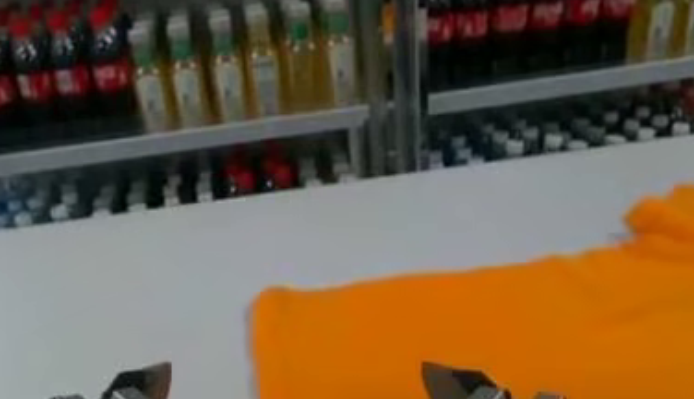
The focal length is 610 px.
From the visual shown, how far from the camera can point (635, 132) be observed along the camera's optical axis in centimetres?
137.9

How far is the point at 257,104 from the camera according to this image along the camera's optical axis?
115.8 centimetres

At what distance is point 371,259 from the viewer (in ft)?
1.730

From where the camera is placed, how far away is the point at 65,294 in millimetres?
492

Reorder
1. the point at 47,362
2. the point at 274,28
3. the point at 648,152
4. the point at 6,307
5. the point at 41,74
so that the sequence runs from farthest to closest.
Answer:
the point at 274,28 → the point at 41,74 → the point at 648,152 → the point at 6,307 → the point at 47,362

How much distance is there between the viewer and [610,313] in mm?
448

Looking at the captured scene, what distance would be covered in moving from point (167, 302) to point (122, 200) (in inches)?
33.49

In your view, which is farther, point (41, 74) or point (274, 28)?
point (274, 28)

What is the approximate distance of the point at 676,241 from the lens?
21.00 inches

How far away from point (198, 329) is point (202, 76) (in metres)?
0.768

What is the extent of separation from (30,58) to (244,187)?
1.510ft

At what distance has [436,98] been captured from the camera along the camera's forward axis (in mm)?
1199

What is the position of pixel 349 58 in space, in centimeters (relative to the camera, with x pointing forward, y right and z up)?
(116.0, 0.0, 26.2)

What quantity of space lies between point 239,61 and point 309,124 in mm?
175

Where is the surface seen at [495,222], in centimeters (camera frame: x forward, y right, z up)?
(57.6, 13.2, -2.2)

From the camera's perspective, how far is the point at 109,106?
1098 millimetres

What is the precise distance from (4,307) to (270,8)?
0.864 m

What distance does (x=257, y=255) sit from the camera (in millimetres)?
537

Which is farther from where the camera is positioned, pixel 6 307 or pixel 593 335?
pixel 6 307

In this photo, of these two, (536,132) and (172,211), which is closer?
(172,211)

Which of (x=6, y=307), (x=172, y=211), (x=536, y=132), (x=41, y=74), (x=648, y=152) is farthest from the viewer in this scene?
(x=536, y=132)

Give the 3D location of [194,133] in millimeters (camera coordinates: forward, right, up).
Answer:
(1122, -287, 123)

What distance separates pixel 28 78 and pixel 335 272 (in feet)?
2.699
